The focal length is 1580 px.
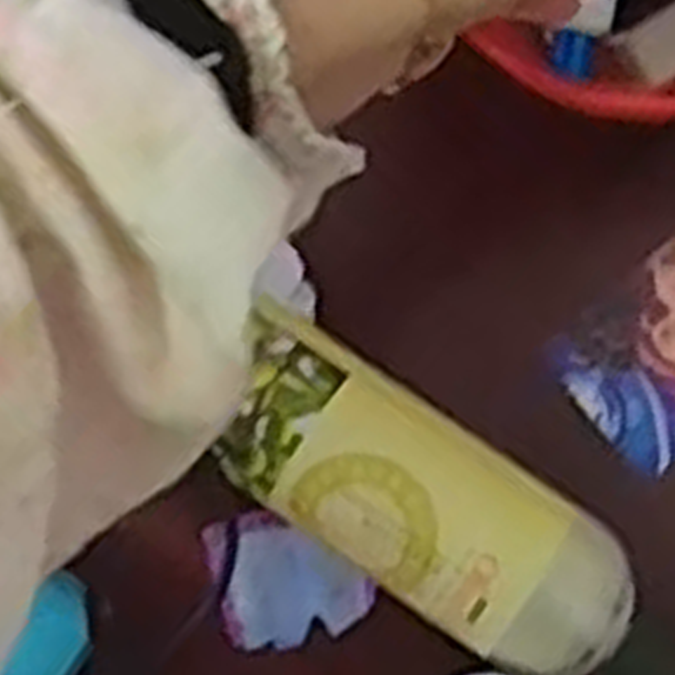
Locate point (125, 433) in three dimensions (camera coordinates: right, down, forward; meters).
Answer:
(-0.049, 0.022, 0.373)

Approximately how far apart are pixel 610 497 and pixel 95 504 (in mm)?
245

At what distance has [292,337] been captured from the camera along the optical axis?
0.539m

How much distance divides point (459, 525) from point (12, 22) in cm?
25.8

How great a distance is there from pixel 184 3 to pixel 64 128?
0.055 metres

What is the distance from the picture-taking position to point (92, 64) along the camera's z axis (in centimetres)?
31.0

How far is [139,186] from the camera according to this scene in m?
0.310

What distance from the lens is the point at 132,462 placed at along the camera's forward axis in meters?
0.381

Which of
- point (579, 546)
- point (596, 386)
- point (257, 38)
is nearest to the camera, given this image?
point (257, 38)

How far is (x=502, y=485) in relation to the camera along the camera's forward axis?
0.528 metres

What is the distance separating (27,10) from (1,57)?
0.011m

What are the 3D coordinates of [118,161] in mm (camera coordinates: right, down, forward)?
(-42, -34, 310)

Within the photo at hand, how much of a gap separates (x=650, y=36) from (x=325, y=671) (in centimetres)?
24.8

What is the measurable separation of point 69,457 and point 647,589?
262 mm

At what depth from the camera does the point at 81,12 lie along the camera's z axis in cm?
31.1

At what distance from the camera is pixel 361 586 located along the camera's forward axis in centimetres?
57.3

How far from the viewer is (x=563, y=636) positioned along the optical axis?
523 mm

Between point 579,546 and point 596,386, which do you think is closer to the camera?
point 579,546

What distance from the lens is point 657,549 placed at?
567 millimetres

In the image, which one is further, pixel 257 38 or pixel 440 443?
pixel 440 443

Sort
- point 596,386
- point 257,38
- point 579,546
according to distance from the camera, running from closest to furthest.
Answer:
1. point 257,38
2. point 579,546
3. point 596,386

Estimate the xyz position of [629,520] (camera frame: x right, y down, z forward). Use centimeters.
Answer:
(10.5, 6.6, 57.1)
